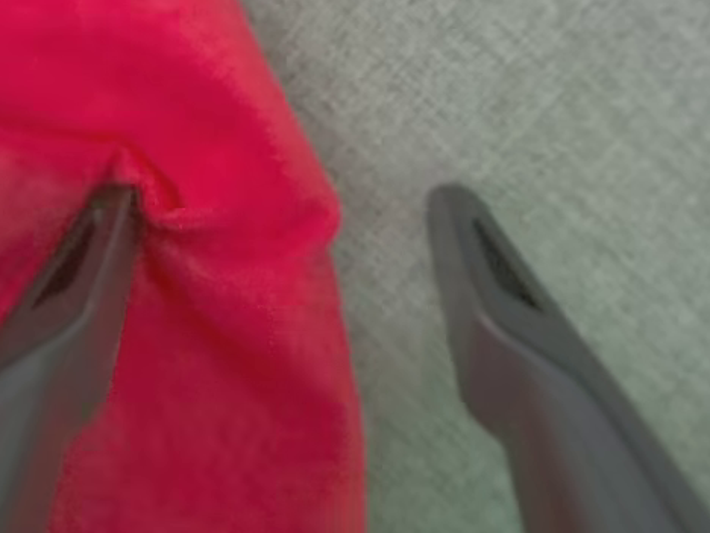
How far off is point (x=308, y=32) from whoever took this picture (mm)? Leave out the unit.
93
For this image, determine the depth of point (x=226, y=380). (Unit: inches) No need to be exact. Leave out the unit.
4
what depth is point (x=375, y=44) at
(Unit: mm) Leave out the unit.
95
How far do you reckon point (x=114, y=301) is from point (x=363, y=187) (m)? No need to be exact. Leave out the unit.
0.04
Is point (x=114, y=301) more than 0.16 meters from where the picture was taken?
No
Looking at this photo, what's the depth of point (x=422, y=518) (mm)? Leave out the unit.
110
